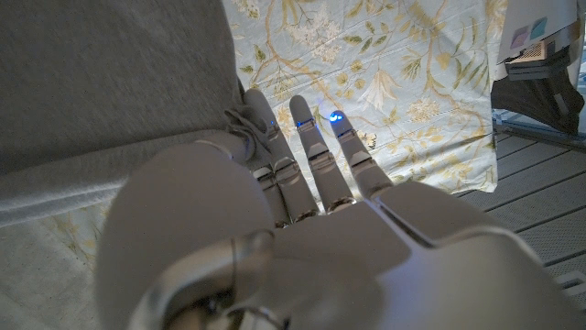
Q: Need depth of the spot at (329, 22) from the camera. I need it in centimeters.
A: About 54.1 centimeters from the camera.
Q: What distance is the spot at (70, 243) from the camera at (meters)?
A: That's 0.817 meters.
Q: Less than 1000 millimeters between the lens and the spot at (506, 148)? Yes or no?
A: no
